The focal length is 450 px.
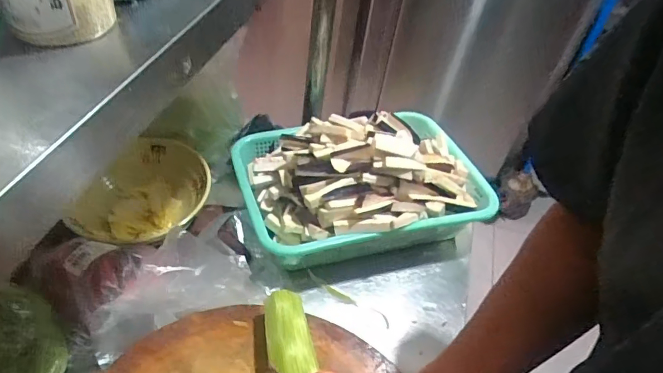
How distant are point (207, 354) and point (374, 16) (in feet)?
4.35

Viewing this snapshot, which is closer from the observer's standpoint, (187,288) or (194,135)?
(187,288)

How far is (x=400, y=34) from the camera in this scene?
67.07 inches

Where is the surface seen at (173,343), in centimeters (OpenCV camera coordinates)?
(-16.9, 16.8, 45.4)

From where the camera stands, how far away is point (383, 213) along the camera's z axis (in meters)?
0.59

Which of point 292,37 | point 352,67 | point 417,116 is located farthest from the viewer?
point 352,67

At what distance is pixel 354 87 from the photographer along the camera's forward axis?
70.87 inches

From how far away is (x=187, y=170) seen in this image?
693mm

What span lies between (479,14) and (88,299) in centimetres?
182.9

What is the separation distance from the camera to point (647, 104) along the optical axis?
9.99 inches

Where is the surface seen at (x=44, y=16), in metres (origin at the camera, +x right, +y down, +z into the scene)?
(-0.164, -0.098, 0.242)

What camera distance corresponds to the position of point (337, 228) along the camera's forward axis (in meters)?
0.58

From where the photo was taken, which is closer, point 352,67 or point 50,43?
point 50,43

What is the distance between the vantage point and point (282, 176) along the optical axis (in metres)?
0.60

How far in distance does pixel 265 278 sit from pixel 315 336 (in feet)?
0.44

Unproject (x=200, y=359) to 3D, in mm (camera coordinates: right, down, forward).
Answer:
(-137, 182, 449)

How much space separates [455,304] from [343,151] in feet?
0.85

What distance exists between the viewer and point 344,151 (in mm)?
590

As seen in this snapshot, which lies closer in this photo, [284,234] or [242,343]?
[242,343]

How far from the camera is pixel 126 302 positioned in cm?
44.1

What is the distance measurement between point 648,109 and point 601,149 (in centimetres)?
9.7

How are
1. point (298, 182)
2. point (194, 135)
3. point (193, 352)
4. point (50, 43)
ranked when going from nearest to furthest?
point (50, 43), point (193, 352), point (298, 182), point (194, 135)
